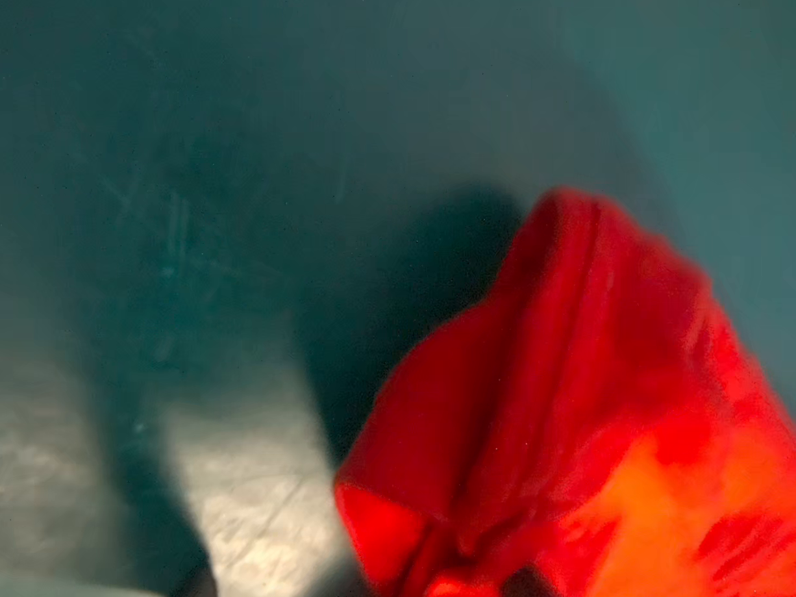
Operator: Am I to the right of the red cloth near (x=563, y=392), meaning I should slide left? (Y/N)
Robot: N
